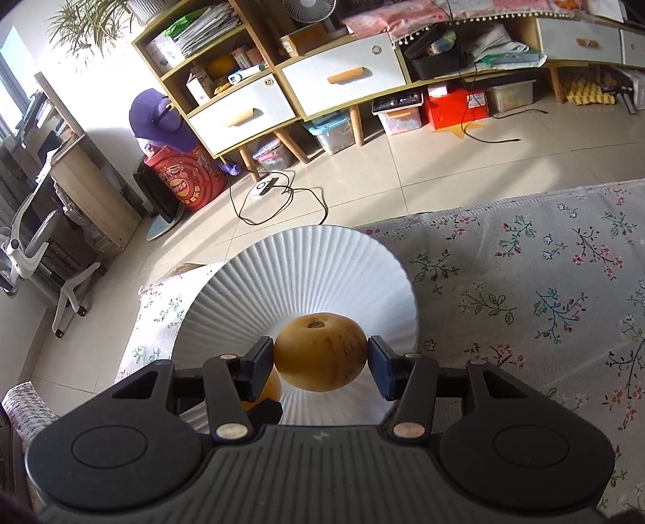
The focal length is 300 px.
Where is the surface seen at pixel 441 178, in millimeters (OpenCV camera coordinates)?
(333, -260, 745)

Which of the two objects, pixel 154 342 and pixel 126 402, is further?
pixel 154 342

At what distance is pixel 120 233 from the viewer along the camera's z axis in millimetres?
1435

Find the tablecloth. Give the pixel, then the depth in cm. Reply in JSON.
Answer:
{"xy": [523, 302], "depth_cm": 17.6}

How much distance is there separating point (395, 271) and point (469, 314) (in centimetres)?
6.2

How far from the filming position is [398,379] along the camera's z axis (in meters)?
0.094

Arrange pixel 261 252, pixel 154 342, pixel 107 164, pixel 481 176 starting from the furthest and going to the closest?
pixel 107 164 → pixel 481 176 → pixel 154 342 → pixel 261 252

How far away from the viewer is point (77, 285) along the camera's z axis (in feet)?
4.478

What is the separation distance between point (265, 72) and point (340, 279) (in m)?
0.851

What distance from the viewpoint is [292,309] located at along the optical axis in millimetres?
253

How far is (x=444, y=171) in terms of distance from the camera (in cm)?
75.6

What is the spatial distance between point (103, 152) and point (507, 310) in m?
1.831

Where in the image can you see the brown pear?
[269, 388]

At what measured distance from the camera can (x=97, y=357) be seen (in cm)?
96.2

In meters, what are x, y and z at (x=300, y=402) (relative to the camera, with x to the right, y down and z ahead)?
(-0.013, 0.090, 0.195)

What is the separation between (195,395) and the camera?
86mm

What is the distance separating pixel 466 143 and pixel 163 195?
1210 mm

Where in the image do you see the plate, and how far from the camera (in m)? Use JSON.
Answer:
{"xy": [298, 273], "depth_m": 0.256}

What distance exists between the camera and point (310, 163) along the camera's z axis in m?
1.070

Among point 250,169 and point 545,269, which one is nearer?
point 545,269
